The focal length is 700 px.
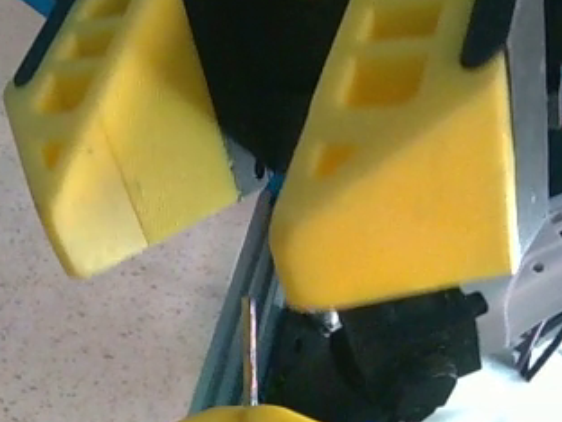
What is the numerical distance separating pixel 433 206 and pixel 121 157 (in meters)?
0.06

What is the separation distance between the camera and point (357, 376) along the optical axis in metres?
0.42

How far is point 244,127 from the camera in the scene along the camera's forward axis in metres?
0.17

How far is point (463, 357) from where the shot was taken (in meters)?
0.39

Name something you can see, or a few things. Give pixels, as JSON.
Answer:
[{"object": "blade", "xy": [249, 361]}]

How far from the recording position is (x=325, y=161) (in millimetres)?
97

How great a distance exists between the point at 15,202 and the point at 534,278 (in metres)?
0.32

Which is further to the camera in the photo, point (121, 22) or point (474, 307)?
point (474, 307)

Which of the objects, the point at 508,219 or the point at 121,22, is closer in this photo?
the point at 508,219

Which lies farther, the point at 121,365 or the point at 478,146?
the point at 121,365

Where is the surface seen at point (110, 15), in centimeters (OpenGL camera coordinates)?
(-3.5, 4.0, -14.0)

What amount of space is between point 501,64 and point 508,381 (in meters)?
0.68

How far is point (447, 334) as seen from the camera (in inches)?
15.05

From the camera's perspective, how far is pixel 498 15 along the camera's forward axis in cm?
9.9

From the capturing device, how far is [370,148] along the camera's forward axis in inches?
3.74

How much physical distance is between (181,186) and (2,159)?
0.36 m

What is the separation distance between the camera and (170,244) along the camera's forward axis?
52.0 centimetres

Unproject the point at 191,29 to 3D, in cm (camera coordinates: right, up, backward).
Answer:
(-1.9, 3.8, -14.6)
